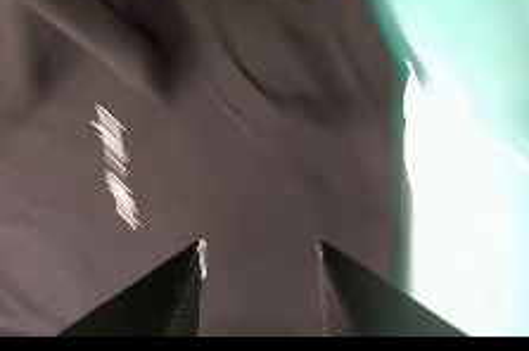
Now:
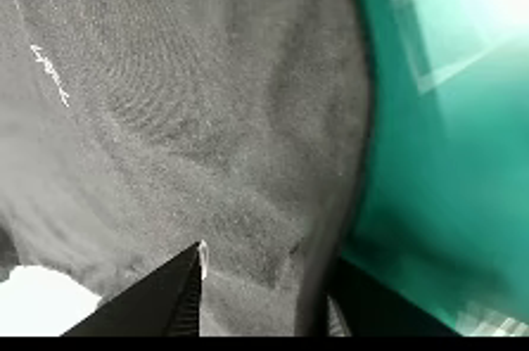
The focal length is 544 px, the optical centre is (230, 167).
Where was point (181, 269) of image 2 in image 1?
on the gripper
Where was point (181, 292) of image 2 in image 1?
on the gripper
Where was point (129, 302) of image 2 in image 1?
on the gripper
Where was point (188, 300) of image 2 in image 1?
on the gripper
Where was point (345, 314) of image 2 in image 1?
on the gripper
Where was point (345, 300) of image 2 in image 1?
on the gripper
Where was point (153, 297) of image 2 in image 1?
on the gripper
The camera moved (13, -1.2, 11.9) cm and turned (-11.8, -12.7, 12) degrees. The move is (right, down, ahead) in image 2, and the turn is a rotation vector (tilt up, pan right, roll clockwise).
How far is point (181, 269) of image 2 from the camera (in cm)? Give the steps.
Same point in image 1: it moves with the camera, so can't triangulate
Estimated depth ≈ 14.4 cm
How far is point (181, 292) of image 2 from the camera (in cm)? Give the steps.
Same point in image 1: it moves with the camera, so can't triangulate
Estimated depth ≈ 13.3 cm
